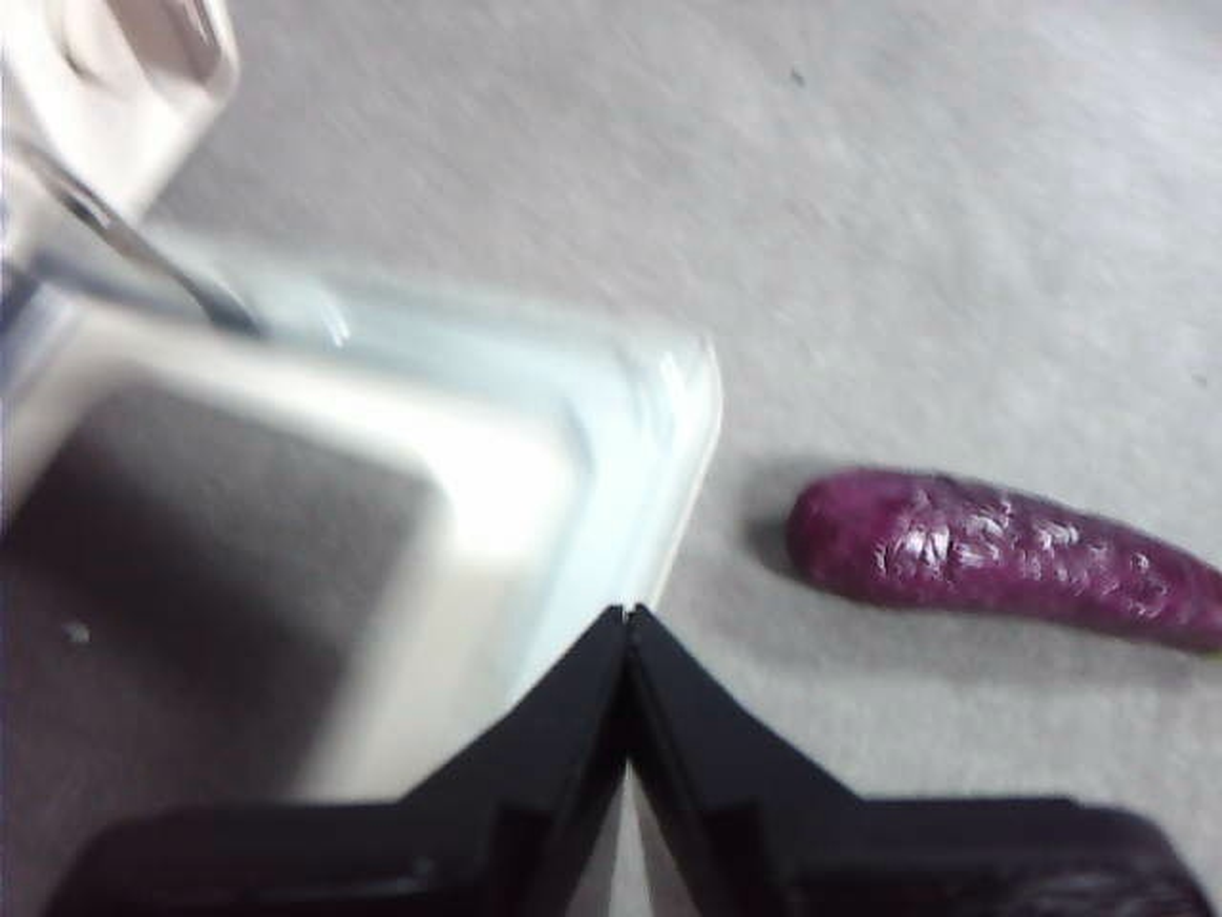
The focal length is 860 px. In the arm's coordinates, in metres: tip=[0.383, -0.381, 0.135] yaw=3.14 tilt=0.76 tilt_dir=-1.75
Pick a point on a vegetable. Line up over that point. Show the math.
Vegetable: pixel (875, 535)
Where the gripper would land: (558, 737)
Error right in the image ≈ 0.082 m
Error up in the image ≈ 0.050 m
Image right, in the arm's axes = (cos(yaw), sin(yaw)) = (cos(3.14), sin(3.14)) = (-1.000, 0.002)
Image up, in the arm's axes = (-sin(yaw), cos(yaw)) = (-0.002, -1.000)
Move = error right × image right + error up × image up = 0.082 × (-1.000, 0.002) + 0.050 × (-0.002, -1.000) = (-0.082, -0.050) m
Goal = tip + move = (0.383, -0.381) + (-0.082, -0.050) = (0.301, -0.431) m
Distance to move = √((-0.082)² + (-0.050)²) = 0.096 m
Lined up before moving (within 0.02 m)? 0.096 ≥ 0.02, so no
